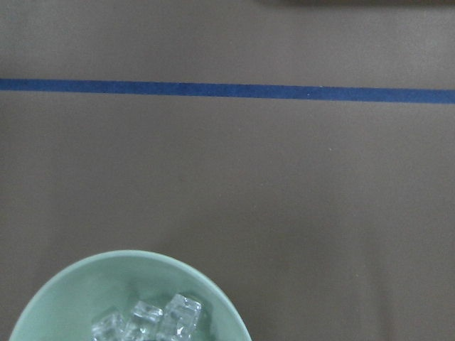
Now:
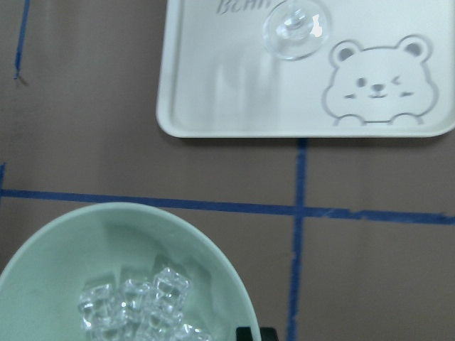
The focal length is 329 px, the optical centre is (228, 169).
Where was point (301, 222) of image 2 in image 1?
out of view
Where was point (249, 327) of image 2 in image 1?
out of view
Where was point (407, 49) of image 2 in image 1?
out of view
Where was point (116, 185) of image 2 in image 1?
[169, 65]
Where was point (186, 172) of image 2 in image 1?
[291, 44]
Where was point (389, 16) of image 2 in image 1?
out of view
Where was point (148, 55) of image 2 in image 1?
out of view
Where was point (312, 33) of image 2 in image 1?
out of view
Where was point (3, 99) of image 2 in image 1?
out of view
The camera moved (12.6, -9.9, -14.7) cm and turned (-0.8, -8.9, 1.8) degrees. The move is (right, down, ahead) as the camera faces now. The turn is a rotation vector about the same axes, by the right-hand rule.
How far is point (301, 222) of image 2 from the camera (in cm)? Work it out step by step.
In image 1: out of view, so can't triangulate
Estimated depth ≈ 33.3 cm
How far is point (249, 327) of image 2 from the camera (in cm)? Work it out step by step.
In image 1: out of view, so can't triangulate
Estimated depth ≈ 16.9 cm
